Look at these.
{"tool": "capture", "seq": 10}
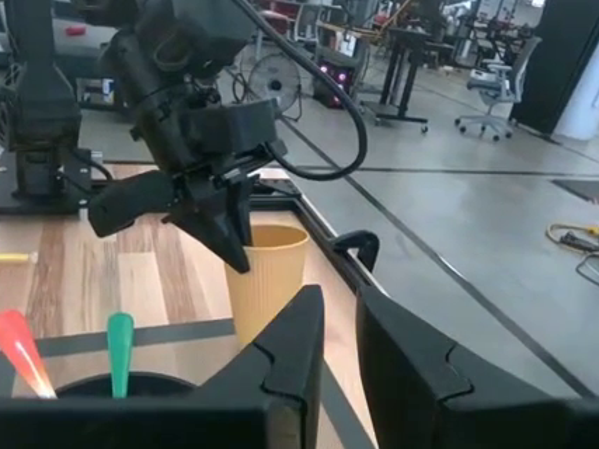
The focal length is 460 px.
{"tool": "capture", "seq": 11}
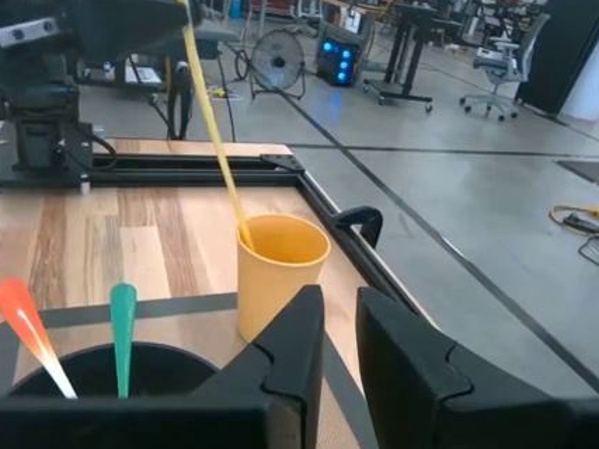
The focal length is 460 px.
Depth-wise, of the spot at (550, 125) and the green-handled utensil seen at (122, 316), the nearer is the green-handled utensil seen at (122, 316).
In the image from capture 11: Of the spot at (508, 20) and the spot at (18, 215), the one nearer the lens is the spot at (18, 215).
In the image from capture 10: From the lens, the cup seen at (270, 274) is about 37.7 centimeters away.
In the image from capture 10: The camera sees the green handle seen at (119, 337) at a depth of 29.9 centimeters.
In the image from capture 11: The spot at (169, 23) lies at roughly 28.8 centimeters from the camera.
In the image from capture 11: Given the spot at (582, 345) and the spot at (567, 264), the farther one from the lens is the spot at (567, 264).
